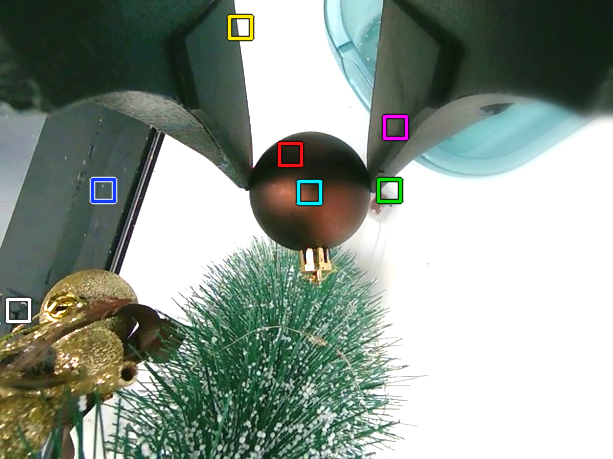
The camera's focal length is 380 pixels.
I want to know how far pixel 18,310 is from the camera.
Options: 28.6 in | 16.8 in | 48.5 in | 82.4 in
16.8 in
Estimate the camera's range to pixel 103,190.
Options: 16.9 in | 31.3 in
16.9 in
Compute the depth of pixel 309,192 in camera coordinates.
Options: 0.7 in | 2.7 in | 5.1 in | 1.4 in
5.1 in
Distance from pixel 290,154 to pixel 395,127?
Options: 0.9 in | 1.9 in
1.9 in
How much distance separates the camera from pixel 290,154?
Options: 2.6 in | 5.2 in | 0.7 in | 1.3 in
5.2 in
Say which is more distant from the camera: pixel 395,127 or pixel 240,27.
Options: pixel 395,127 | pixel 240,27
pixel 240,27
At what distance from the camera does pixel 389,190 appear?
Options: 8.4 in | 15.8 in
15.8 in
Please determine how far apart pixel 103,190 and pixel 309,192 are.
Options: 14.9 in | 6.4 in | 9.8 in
14.9 in
